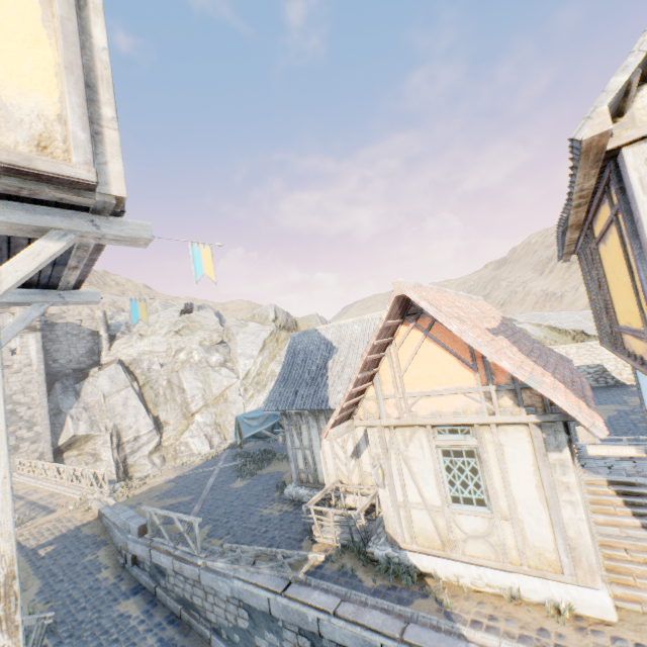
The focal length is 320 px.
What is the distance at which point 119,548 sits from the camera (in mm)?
12117

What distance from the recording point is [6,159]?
2354mm

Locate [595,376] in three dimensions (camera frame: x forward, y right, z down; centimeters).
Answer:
(2138, 1800, 351)

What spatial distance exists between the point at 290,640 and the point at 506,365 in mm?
7573

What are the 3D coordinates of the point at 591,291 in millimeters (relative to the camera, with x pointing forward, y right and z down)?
(9094, 7545, -895)

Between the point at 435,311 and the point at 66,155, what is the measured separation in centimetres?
547

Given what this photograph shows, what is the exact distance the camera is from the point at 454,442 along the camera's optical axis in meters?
6.89

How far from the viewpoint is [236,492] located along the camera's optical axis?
1409 centimetres

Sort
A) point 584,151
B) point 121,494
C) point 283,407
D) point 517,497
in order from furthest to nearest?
point 121,494 > point 283,407 > point 517,497 > point 584,151

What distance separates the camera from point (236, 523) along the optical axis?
11281mm

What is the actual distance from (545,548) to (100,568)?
46.5 feet

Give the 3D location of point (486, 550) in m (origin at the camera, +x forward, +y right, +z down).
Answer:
(6.61, 3.34, 4.64)

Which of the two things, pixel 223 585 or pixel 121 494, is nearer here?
pixel 223 585

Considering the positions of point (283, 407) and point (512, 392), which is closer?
point (512, 392)

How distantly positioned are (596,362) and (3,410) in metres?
27.9

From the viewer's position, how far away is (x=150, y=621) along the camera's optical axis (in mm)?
9484

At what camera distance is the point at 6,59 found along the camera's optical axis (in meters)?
2.51

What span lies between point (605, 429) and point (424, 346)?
3191 mm

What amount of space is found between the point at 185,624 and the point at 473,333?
11373 millimetres

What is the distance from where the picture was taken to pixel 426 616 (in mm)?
6051

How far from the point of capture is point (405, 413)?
7336mm

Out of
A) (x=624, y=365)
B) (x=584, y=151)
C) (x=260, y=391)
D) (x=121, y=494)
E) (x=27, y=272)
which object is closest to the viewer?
(x=27, y=272)

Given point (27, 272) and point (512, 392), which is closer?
point (27, 272)
